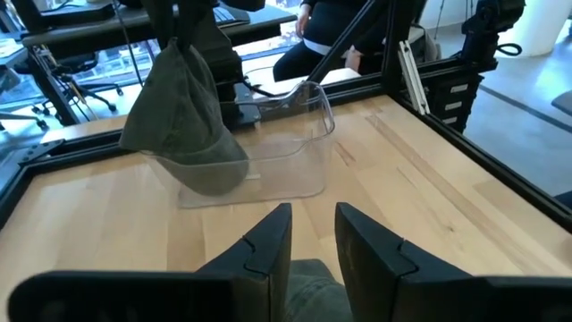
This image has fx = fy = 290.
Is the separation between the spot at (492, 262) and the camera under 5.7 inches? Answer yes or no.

no

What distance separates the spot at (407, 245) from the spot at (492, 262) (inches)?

13.3 inches

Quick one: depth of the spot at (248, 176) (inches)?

15.8 inches

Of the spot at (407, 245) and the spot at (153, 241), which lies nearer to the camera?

the spot at (407, 245)

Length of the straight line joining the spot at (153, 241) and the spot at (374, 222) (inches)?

14.8 inches

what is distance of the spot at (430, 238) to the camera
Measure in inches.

14.0 inches

